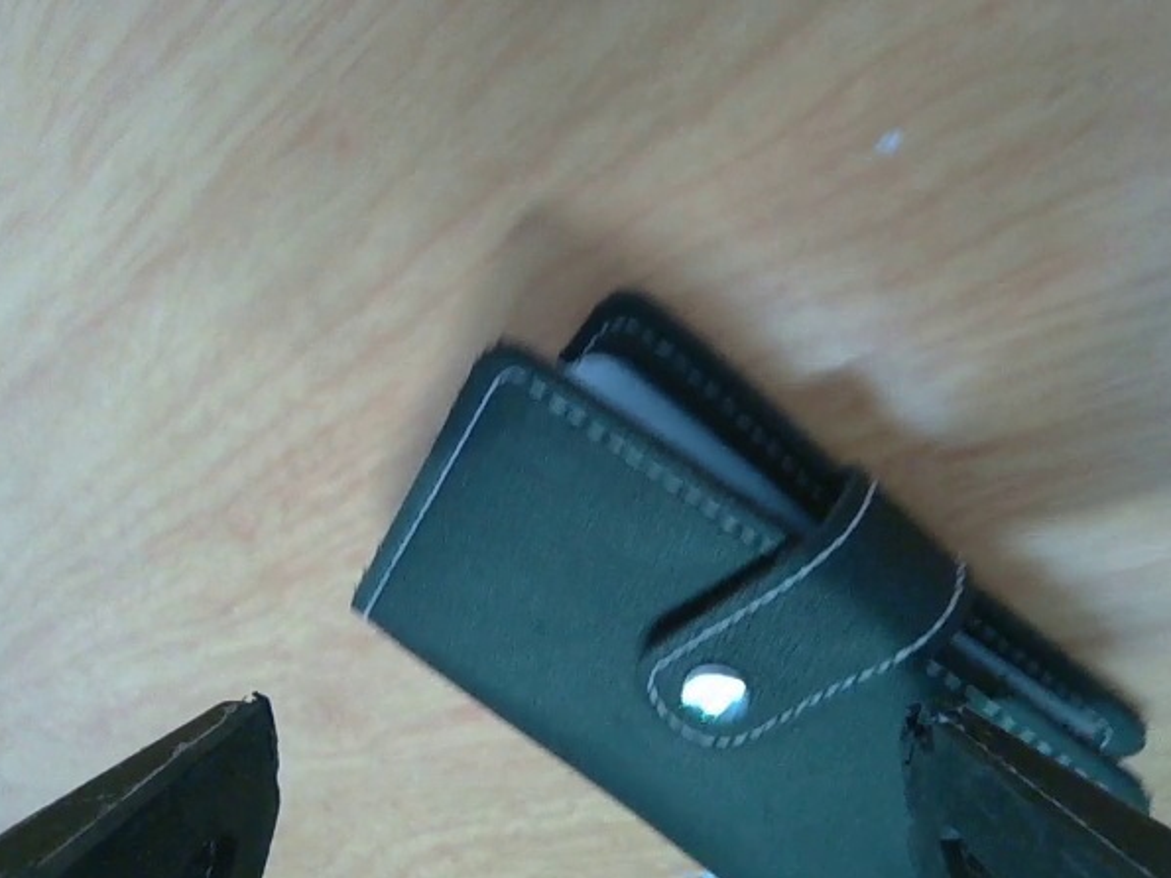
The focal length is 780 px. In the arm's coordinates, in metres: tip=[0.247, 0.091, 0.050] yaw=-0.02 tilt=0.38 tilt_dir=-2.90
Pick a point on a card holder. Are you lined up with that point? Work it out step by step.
Card holder: pixel (569, 565)
Spot straight below the gripper: (637, 636)
Gap right in the picture ≈ -0.011 m
Gap up in the picture ≈ 0.010 m
Picture right, in the arm's axes = (cos(yaw), sin(yaw)) = (cos(-0.02), sin(-0.02)) = (1.000, -0.020)
Picture up, in the arm's axes = (-sin(yaw), cos(yaw)) = (0.020, 1.000)
Move = gap right · picture right + gap up · picture up = -0.011 · (1.000, -0.020) + 0.010 · (0.020, 1.000) = (-0.011, 0.010) m
New position = tip + move = (0.247, 0.091) + (-0.011, 0.010) = (0.236, 0.101) m
Distance to move = √((-0.011)² + 0.010²) = 0.015 m
Lined up (within 0.02 m)? 0.015 < 0.02, so yes
